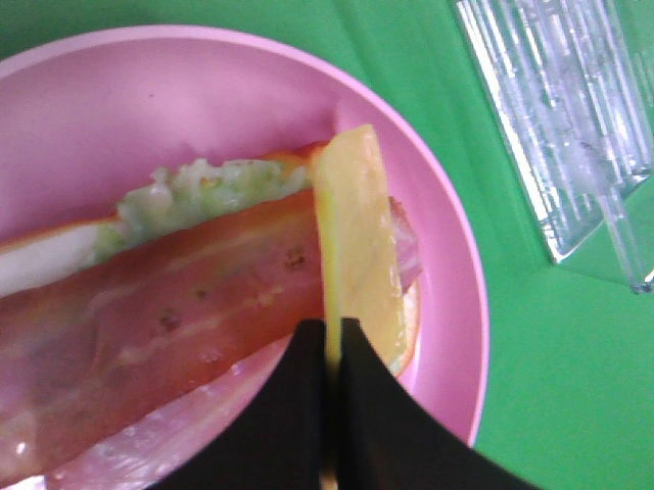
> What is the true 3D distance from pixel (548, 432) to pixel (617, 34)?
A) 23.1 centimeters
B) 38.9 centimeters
A) 23.1 centimeters
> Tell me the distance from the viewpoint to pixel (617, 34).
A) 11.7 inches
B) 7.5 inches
A) 11.7 inches
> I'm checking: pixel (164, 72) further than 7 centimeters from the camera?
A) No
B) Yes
B) Yes
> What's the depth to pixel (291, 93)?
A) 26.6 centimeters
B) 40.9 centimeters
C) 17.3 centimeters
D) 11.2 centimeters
C) 17.3 centimeters
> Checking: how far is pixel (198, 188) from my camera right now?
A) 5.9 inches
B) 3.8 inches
A) 5.9 inches
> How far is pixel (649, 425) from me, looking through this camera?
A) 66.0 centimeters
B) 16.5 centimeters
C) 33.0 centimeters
C) 33.0 centimeters
